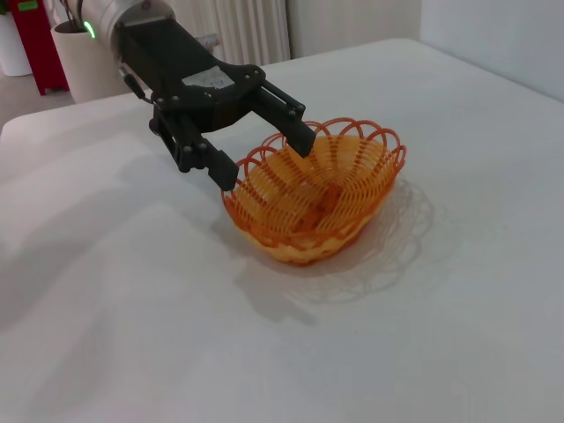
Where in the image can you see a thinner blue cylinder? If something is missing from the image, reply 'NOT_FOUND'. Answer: NOT_FOUND
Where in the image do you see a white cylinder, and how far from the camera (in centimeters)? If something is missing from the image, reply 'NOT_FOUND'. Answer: (84,62), 182.3cm
